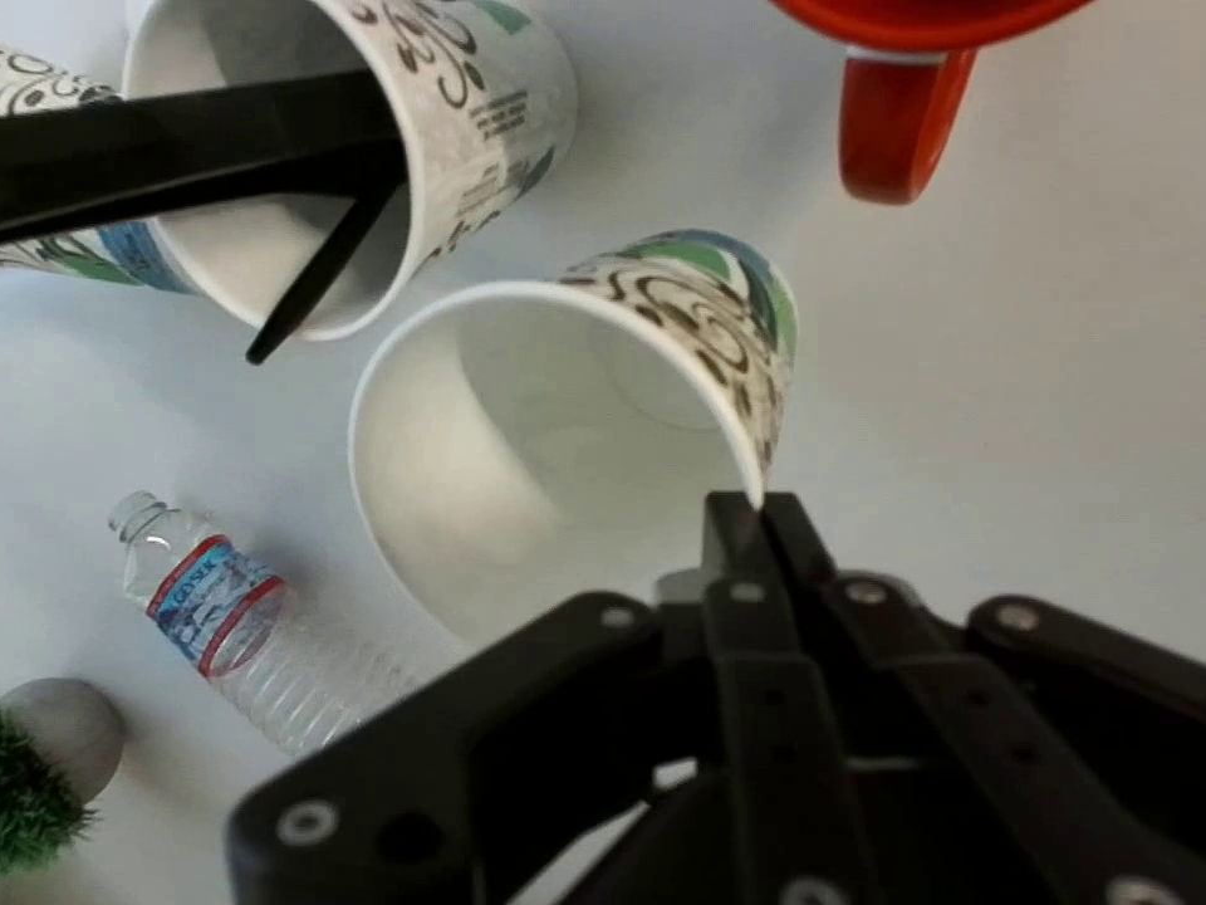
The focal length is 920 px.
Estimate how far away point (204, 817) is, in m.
0.63
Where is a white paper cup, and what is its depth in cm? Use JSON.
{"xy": [467, 60], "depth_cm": 22.5}
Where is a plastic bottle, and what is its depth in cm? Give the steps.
Location: (305, 676)
Edges: (206, 676), (278, 577)
Size in pixels = √((278 − 206)² + (676 − 577)²) = 122 px
Actual size ≈ 5.4 cm
Distance = focal length × actual size ÷ size in pixels = 920 × 5.4 ÷ 122 = 40.7 cm
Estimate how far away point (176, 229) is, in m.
0.23
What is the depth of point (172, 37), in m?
0.22
